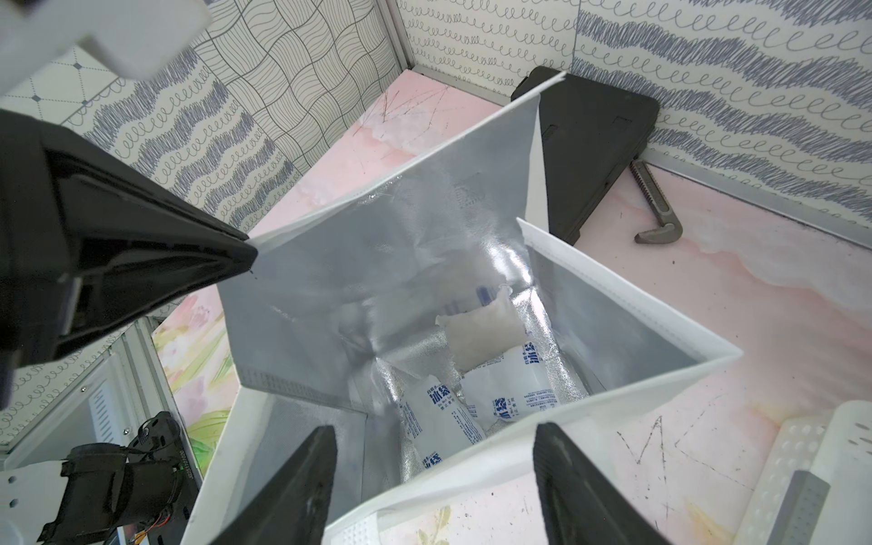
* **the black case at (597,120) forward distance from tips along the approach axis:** 371 millimetres
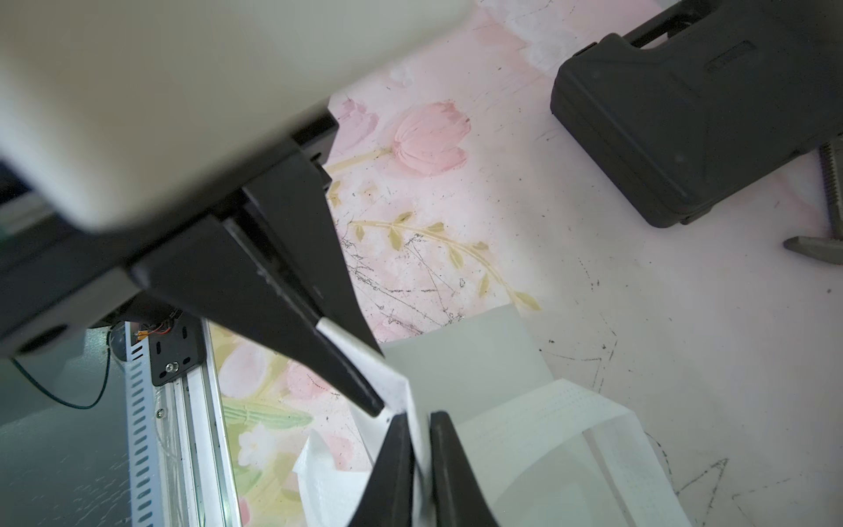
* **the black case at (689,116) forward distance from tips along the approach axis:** 227 millimetres
